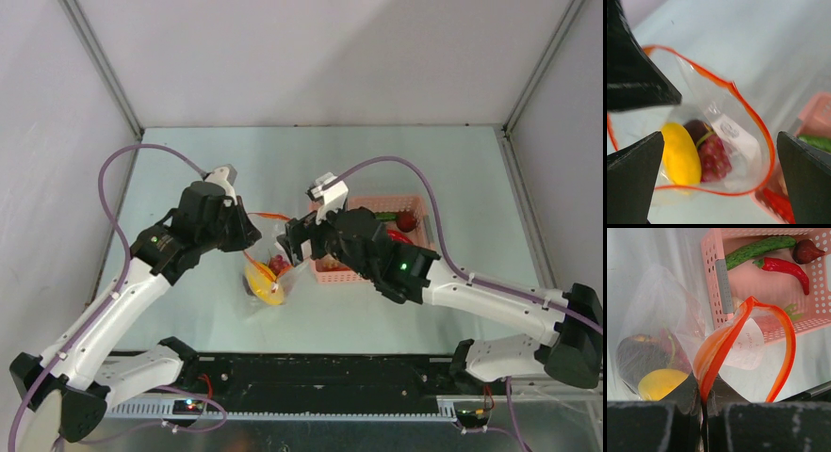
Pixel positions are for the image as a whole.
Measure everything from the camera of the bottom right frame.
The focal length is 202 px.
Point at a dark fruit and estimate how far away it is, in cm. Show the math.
Location: (806, 251)
Edge pixels: (801, 240), (812, 261)
Size in the image = sqrt((812 - 801)**2 + (261 - 240)**2) = 24 px
Real size ~ 5.1 cm
Depth = focal length * real size / size in the image = 202 * 5.1 / 24 = 42.9 cm
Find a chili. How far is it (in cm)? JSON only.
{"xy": [787, 269], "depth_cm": 42.2}
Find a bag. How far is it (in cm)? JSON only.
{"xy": [657, 307], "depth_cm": 33.8}
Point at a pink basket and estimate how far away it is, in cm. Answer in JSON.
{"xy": [829, 297], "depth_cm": 44.5}
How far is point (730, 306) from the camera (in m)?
0.306
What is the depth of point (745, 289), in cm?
41.0
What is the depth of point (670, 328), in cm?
34.7
